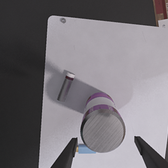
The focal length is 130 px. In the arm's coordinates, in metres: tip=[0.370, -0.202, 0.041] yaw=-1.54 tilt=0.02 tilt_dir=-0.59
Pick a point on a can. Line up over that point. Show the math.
Can: at (102, 124)
Where the gripper would land: (103, 124)
Gap right in the picture ≈ -0.003 m
Gap up in the picture ≈ 0.000 m
Picture right, in the arm's axes = (cos(yaw), sin(yaw)) = (cos(-1.54), sin(-1.54)) = (0.031, -1.000)
Picture up, in the arm's axes = (-sin(yaw), cos(yaw)) = (1.000, 0.031)
Move = gap right × picture right + gap up × picture up = -0.003 × (0.031, -1.000) + 0.000 × (1.000, 0.031) = (0.000, 0.003) m
Target = tip + move = (0.370, -0.202) + (0.000, 0.003) = (0.370, -0.199) m
Length of the move = √(0.000² + 0.003²) = 0.003 m
Lined up to begin with (within 0.02 m)? 0.003 < 0.02, so yes
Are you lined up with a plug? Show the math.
Plug: at (84, 150)
Where the gripper would land: (103, 124)
Gap right in the picture ≈ -0.039 m
Gap up in the picture ≈ -0.112 m
Picture right, in the arm's axes = (cos(yaw), sin(yaw)) = (cos(-1.54), sin(-1.54)) = (0.031, -1.000)
Picture up, in the arm's axes = (-sin(yaw), cos(yaw)) = (1.000, 0.031)
Move = gap right × picture right + gap up × picture up = -0.039 × (0.031, -1.000) + (-0.112) × (1.000, 0.031) = (-0.113, 0.036) m
Target = tip + move = (0.370, -0.202) + (-0.113, 0.036) = (0.257, -0.166) m
Length of the move = √((-0.113)² + 0.036²) = 0.119 m
Lined up (within 0.02 m)? 0.119 ≥ 0.02, so no
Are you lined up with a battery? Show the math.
Battery: at (65, 86)
Where the gripper would land: (103, 124)
Gap right in the picture ≈ -0.075 m
Gap up in the picture ≈ 0.037 m
Picture right, in the arm's axes = (cos(yaw), sin(yaw)) = (cos(-1.54), sin(-1.54)) = (0.031, -1.000)
Picture up, in the arm's axes = (-sin(yaw), cos(yaw)) = (1.000, 0.031)
Move = gap right × picture right + gap up × picture up = -0.075 × (0.031, -1.000) + 0.037 × (1.000, 0.031) = (0.035, 0.076) m
Target = tip + move = (0.370, -0.202) + (0.035, 0.076) = (0.405, -0.126) m
Length of the move = √(0.035² + 0.076²) = 0.084 m
Lined up (within 0.02 m)? 0.084 ≥ 0.02, so no
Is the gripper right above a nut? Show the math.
Nut: at (62, 19)
Where the gripper would land: (103, 124)
Gap right in the picture ≈ -0.081 m
Gap up in the picture ≈ 0.185 m
Picture right, in the arm's axes = (cos(yaw), sin(yaw)) = (cos(-1.54), sin(-1.54)) = (0.031, -1.000)
Picture up, in the arm's axes = (-sin(yaw), cos(yaw)) = (1.000, 0.031)
Move = gap right × picture right + gap up × picture up = -0.081 × (0.031, -1.000) + 0.185 × (1.000, 0.031) = (0.182, 0.087) m
Target = tip + move = (0.370, -0.202) + (0.182, 0.087) = (0.552, -0.115) m
Length of the move = √(0.182² + 0.087²) = 0.202 m
Lined up (within 0.02 m)? 0.202 ≥ 0.02, so no
